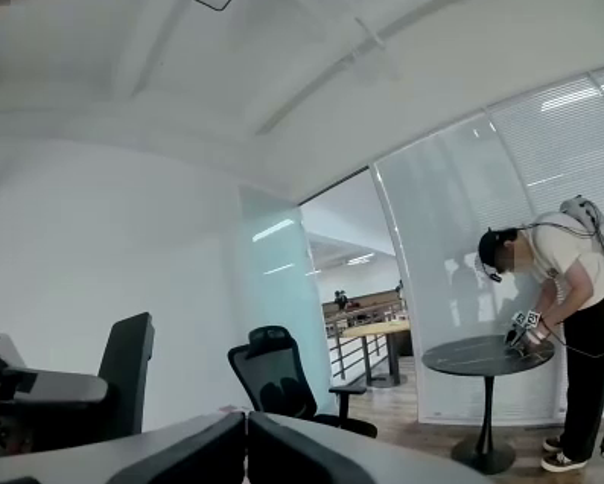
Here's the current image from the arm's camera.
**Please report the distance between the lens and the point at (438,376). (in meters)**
I'd say 1.599 meters.

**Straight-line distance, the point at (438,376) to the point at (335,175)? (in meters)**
About 2.014 meters apart.

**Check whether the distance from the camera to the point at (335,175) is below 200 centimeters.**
Nope.

